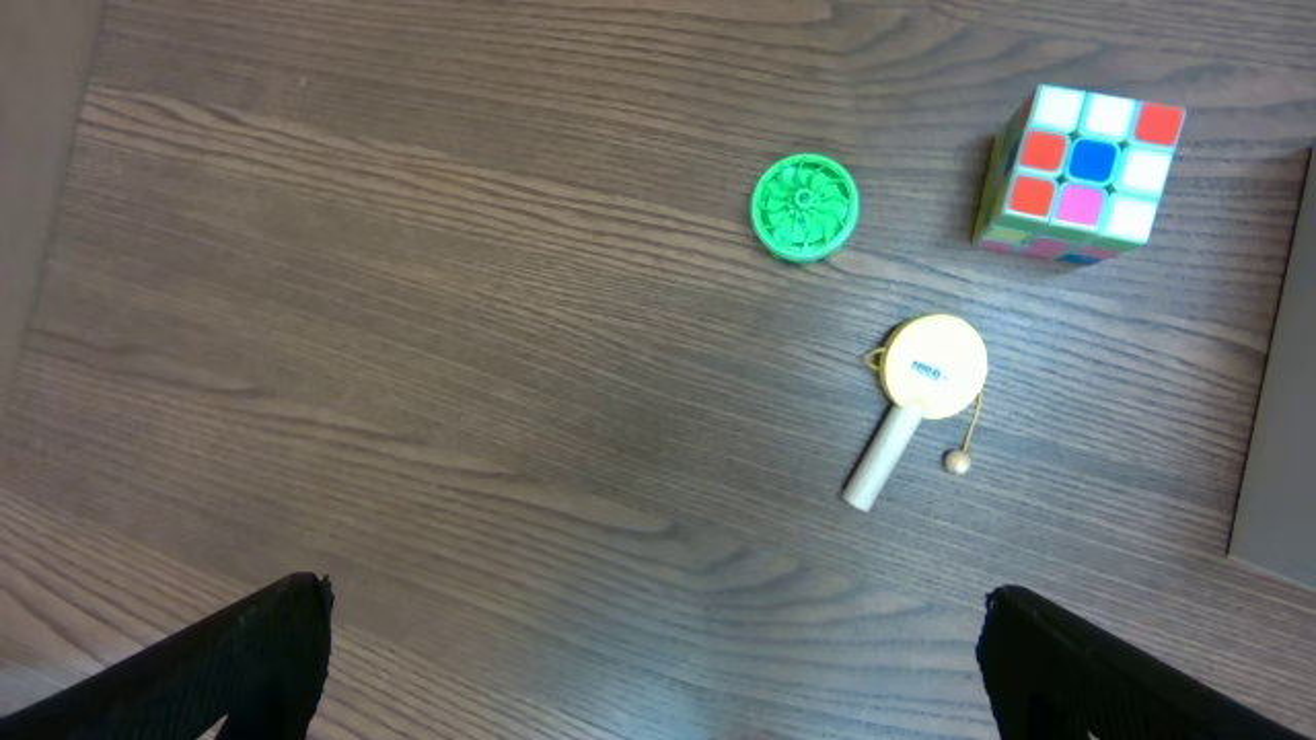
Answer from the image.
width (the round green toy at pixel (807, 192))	5.1 centimetres
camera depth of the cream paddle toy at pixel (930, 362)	31.4 centimetres
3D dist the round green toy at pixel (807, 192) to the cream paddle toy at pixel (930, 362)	10.0 centimetres
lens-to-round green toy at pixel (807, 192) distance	32.2 centimetres
